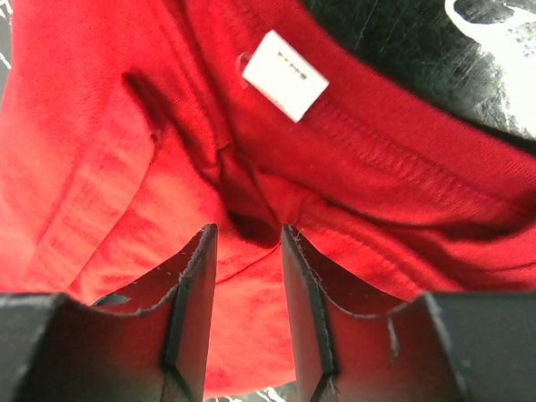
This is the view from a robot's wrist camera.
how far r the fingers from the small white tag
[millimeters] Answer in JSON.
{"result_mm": 67}
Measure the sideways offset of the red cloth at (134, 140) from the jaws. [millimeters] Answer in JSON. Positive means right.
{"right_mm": -46}
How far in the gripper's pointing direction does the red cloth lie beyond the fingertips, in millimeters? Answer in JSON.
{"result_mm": 27}
